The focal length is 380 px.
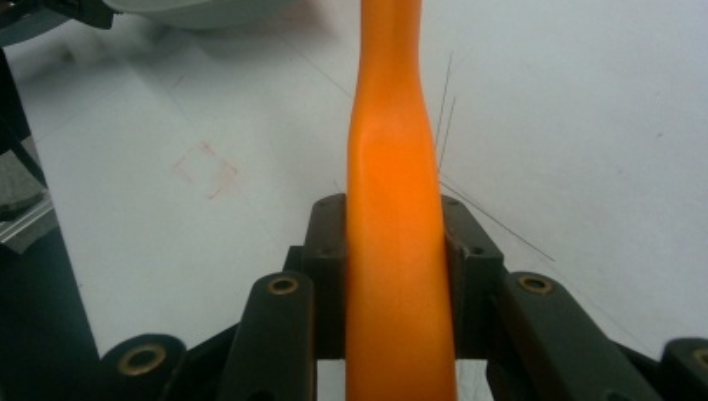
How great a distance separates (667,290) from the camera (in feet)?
0.517

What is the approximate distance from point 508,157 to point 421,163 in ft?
0.415

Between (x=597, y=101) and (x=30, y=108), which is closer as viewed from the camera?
(x=597, y=101)

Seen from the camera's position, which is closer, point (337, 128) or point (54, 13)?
point (337, 128)

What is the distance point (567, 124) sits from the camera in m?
0.202

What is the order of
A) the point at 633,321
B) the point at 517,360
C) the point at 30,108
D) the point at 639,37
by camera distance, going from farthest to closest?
the point at 30,108 → the point at 639,37 → the point at 633,321 → the point at 517,360

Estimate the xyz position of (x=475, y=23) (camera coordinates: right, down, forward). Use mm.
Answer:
(80, -117, 251)

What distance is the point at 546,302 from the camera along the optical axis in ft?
0.214

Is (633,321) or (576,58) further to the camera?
(576,58)

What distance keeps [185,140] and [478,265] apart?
0.772 ft

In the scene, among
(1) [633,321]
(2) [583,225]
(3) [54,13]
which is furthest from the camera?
(3) [54,13]

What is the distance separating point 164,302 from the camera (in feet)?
0.667

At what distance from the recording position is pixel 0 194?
1.265 metres

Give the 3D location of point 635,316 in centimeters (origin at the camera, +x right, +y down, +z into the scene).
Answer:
(11.6, 4.8, 15.5)

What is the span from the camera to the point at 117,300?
0.210m

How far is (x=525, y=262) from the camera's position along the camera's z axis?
174 mm

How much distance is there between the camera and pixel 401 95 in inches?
4.02

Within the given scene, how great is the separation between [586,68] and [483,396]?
18.6cm

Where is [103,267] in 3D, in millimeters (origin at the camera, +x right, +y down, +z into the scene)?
(-149, 40, 222)

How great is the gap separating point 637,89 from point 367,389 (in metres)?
0.221

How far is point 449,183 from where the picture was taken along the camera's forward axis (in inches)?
7.89

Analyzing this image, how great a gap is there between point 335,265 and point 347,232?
0.014 meters

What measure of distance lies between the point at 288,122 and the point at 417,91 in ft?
0.500
